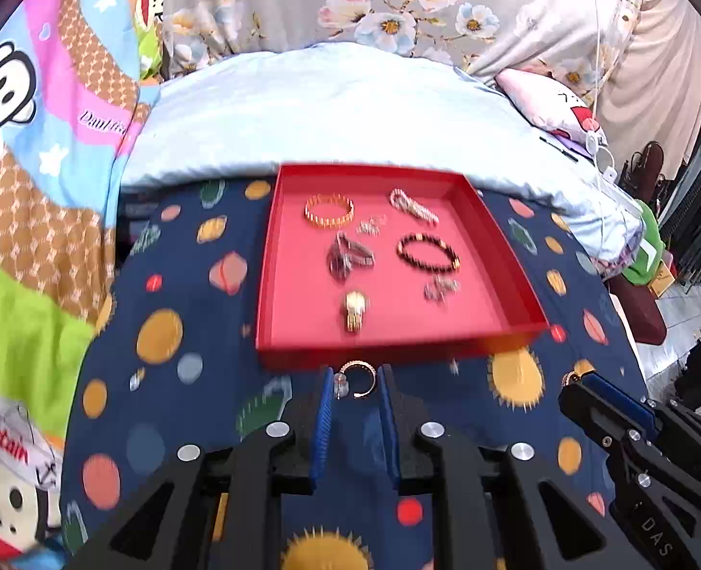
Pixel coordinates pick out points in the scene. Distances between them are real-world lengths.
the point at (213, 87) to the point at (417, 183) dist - 61.6 cm.
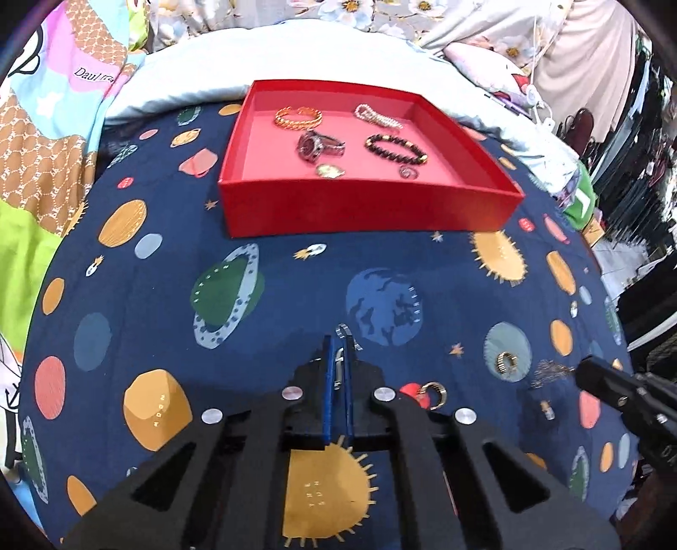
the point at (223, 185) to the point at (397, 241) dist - 12.8 cm.
